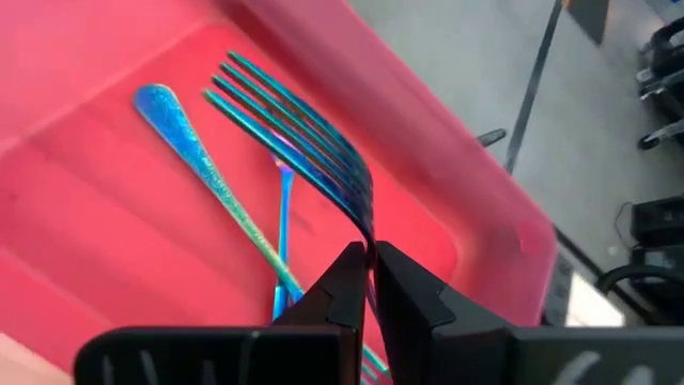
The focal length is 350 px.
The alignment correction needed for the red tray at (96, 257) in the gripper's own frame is 0.119m left and 0.025m down.
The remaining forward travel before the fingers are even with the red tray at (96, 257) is 0.038m.
